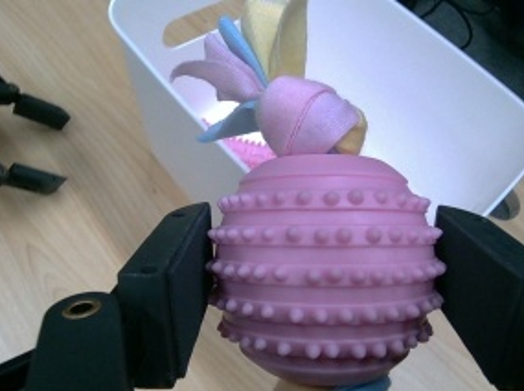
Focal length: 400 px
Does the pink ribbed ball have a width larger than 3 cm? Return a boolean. true
